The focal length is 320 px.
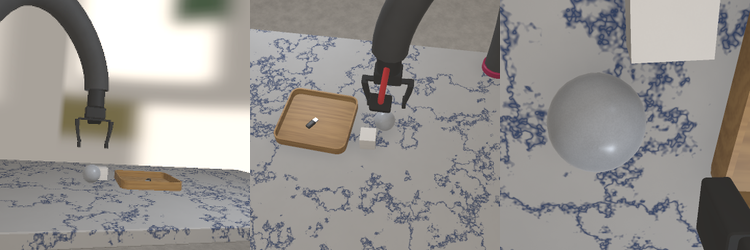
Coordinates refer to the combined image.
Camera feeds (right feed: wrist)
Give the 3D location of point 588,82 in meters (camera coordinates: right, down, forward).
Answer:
(-0.019, -0.022, 0.164)

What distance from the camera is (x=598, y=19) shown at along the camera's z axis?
0.185 m

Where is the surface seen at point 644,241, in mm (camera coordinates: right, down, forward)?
(16, 98, 267)

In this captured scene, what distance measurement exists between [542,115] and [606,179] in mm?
68

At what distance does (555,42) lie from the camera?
0.190 metres

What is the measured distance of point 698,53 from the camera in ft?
0.512

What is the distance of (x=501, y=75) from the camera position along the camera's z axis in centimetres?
19.7

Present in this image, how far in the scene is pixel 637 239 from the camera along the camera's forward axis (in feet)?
0.873

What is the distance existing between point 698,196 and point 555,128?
13.7cm

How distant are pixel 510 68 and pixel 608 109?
0.079 m

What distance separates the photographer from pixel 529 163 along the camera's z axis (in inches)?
8.93

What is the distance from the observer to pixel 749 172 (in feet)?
0.779

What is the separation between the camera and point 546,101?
206 mm

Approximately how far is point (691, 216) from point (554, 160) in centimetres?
12.0
